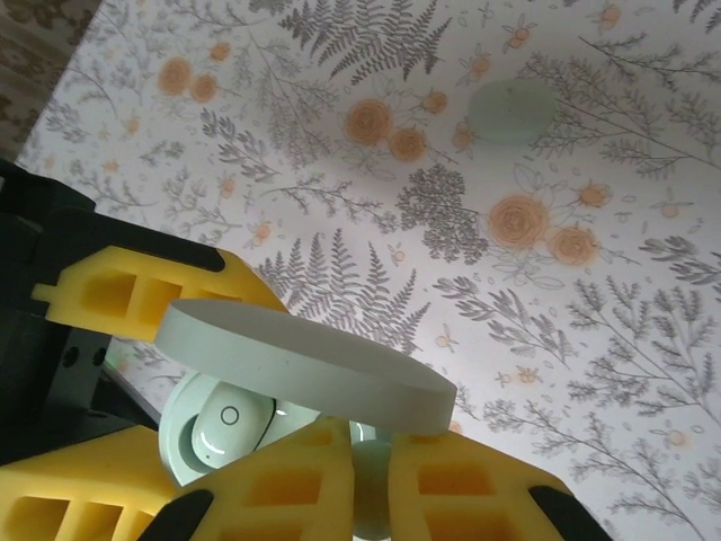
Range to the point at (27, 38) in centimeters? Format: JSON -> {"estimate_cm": 50.9}
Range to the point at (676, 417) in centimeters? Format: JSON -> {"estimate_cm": 28.1}
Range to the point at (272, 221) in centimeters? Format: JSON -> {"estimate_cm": 38.7}
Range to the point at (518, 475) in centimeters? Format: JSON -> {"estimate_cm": 6.6}
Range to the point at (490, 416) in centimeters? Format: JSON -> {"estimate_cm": 31.6}
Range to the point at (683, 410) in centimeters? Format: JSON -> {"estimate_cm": 28.0}
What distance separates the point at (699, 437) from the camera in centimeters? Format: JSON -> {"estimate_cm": 27.6}
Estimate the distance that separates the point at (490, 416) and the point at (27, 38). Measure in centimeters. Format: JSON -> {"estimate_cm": 64.3}
